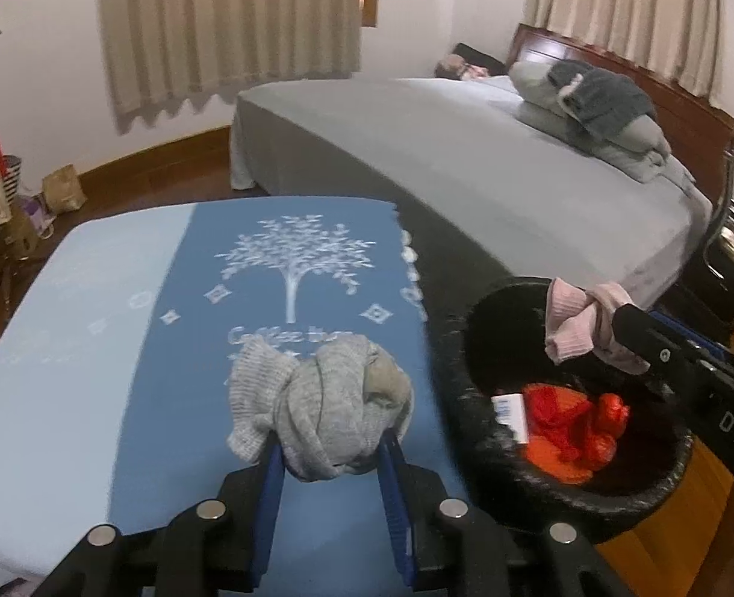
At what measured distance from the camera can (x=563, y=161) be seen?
1108 millimetres

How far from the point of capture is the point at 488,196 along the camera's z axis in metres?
0.764

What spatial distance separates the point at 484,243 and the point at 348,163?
488mm

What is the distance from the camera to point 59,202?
1505 millimetres

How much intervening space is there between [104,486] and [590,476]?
54.1 centimetres

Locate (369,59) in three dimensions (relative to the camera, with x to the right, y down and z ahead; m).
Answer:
(0.062, -1.731, 2.258)

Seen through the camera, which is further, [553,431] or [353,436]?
[553,431]

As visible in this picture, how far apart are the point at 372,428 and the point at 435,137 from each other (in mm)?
1112

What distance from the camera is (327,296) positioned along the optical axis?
1.403 feet

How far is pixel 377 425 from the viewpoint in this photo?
110mm

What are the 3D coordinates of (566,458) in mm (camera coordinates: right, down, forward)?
(262, 193, 391)

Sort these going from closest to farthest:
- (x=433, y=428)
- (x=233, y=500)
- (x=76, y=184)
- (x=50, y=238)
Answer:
1. (x=233, y=500)
2. (x=433, y=428)
3. (x=50, y=238)
4. (x=76, y=184)

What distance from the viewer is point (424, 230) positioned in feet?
2.617

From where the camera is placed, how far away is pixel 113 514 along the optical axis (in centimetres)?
21.7

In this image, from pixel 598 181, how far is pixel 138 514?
139.7 centimetres

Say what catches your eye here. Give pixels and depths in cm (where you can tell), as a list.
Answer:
- blue cloth-covered table (89, 391): 30.0 cm
- white packet (511, 415)
- bin (500, 458): 26.3 cm

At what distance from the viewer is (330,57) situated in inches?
80.18

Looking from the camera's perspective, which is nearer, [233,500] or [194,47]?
[233,500]
